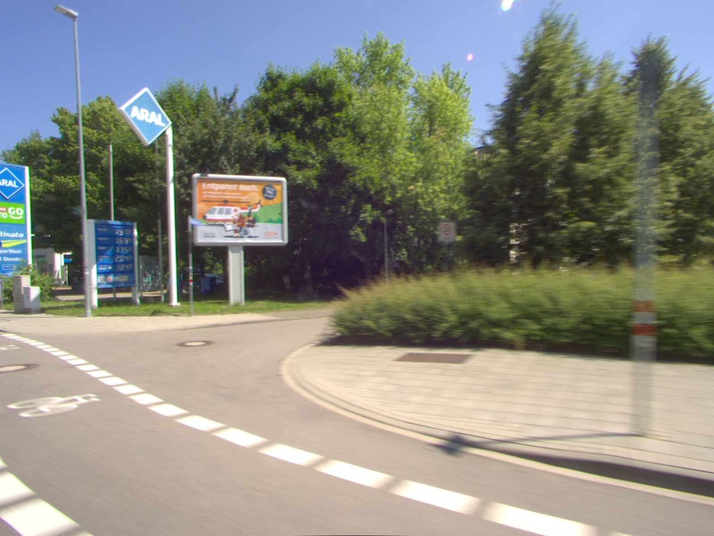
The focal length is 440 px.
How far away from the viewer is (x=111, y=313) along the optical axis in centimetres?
1534

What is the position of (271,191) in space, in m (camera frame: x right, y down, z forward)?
(-3.71, -3.20, 19.08)

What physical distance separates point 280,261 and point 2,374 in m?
16.3

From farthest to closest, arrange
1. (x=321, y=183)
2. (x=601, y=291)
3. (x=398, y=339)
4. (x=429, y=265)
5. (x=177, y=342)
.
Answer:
(x=429, y=265)
(x=321, y=183)
(x=177, y=342)
(x=398, y=339)
(x=601, y=291)

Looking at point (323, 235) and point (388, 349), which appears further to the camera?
point (323, 235)

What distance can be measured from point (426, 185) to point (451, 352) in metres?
15.8

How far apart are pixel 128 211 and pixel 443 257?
18.6m

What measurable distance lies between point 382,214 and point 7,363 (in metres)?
20.0

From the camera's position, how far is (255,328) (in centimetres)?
1263

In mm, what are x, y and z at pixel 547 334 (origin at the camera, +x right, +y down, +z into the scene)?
(3225, 1077, 7432)

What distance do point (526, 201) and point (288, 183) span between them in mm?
12439

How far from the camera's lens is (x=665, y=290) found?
712cm

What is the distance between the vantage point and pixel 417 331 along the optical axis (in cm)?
873

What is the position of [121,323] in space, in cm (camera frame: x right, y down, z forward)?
(-746, 170, 1376)

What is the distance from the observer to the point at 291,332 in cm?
1198

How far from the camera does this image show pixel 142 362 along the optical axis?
7858 millimetres

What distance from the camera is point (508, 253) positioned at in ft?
42.0

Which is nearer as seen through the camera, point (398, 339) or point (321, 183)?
point (398, 339)

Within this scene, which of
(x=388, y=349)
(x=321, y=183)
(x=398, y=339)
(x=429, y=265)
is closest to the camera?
(x=388, y=349)

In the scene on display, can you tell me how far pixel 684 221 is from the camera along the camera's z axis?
17132 mm

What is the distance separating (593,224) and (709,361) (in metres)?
4.69

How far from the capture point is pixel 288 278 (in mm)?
32906

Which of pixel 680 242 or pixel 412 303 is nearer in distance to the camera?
pixel 412 303
